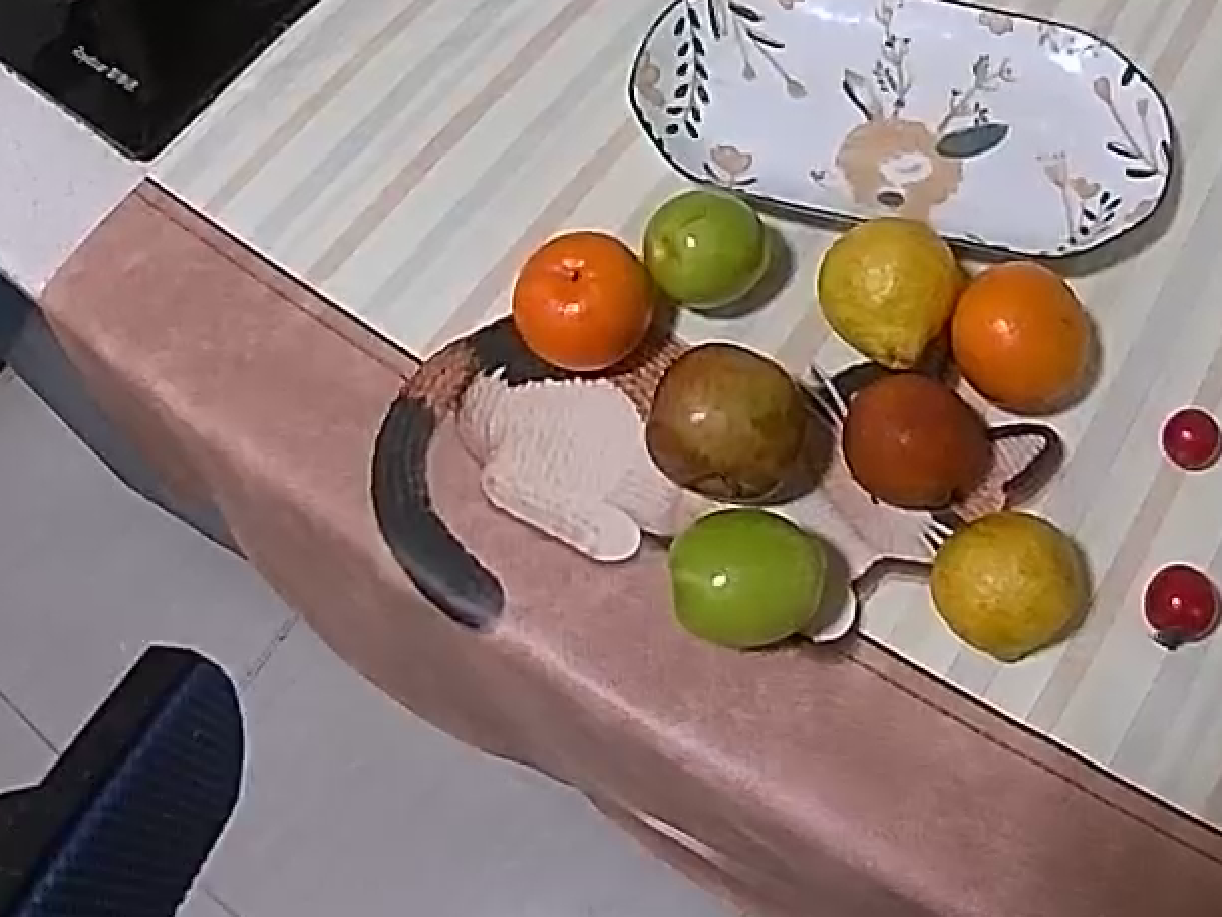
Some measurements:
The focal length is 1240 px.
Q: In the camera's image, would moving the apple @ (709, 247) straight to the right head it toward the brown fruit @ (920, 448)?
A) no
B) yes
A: B) yes
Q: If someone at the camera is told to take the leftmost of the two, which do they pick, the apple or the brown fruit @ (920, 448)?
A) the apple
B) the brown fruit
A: A) the apple
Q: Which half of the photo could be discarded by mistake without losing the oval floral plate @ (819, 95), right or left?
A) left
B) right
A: A) left
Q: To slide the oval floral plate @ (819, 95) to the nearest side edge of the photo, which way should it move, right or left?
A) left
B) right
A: B) right
